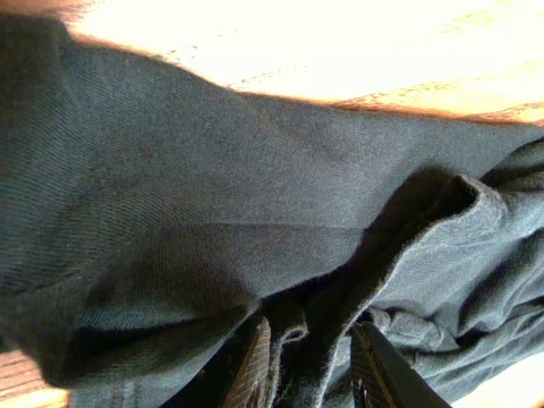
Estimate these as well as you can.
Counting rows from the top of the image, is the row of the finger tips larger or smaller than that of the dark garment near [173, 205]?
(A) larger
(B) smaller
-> (A) larger
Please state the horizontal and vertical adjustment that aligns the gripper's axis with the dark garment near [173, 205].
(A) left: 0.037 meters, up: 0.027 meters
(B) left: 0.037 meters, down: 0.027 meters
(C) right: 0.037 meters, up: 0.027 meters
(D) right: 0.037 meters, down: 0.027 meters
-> (A) left: 0.037 meters, up: 0.027 meters
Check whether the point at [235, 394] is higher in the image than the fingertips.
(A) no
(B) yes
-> (A) no
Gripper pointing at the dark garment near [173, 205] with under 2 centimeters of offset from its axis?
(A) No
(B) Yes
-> (A) No
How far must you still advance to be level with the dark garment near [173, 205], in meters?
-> 0.020 meters.
